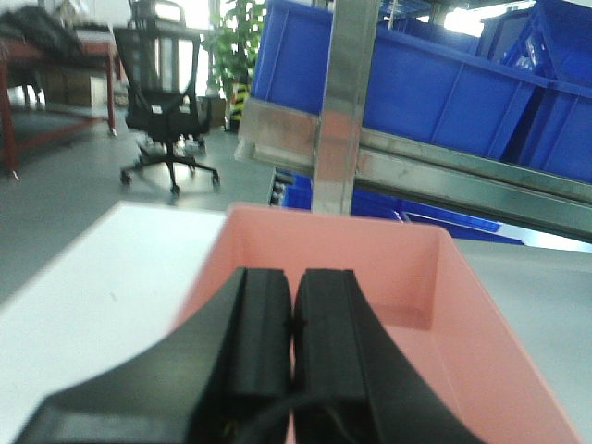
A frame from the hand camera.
(1) Tell me the distance from the viewpoint to the spot at pixel (376, 120).
Solution: ~775 mm.
(2) Tell me the distance from the viewpoint to the spot at pixel (295, 322).
Solution: ~98 mm.
(3) Tell me the distance from the viewpoint to the spot at pixel (328, 101).
Solution: ~691 mm.
(4) Tell me the distance from the viewpoint to the spot at pixel (454, 291).
Solution: ~446 mm.
(5) Tell me the distance from the viewpoint to the spot at pixel (399, 287).
Solution: ~516 mm.
(6) Tell me the distance from the viewpoint to the spot at pixel (572, 382).
Solution: ~437 mm.
(7) I'd like the distance from the camera to the spot at pixel (233, 278).
Solution: ~110 mm.
